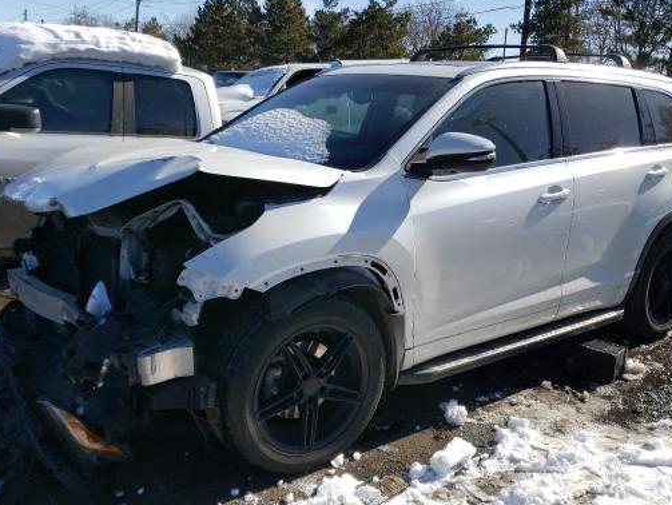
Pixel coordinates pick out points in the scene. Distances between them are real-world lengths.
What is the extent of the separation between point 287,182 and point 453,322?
3.84ft

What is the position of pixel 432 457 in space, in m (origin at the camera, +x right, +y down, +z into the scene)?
(0.46, 0.98, 3.36)

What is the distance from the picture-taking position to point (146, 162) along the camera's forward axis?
3124mm

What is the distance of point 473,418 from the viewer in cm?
386

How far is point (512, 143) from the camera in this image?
3.84m

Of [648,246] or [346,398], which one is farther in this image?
[648,246]

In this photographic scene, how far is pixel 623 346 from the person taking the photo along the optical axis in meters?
4.49

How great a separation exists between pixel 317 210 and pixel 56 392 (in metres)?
1.35

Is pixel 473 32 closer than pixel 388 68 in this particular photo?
No

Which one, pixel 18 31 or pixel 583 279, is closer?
pixel 583 279

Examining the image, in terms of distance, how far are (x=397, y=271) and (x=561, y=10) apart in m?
31.2

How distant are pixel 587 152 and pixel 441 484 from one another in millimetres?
2184

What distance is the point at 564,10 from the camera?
101 feet

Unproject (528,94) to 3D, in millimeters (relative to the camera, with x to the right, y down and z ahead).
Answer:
(1093, -899, 3966)

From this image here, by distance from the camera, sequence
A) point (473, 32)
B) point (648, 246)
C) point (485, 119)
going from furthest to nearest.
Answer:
point (473, 32) > point (648, 246) > point (485, 119)

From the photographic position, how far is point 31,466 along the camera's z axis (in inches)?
118

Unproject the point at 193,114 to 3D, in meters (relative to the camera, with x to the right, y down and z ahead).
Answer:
(-1.26, -1.22, 6.31)

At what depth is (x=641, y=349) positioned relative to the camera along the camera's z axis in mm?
5020

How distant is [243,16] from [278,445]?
3957 centimetres

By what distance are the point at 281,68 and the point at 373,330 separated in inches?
363

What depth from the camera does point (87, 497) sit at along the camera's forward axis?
114 inches

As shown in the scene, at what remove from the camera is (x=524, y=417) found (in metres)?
3.89

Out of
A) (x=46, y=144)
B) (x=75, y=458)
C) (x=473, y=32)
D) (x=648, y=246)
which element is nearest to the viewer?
(x=75, y=458)
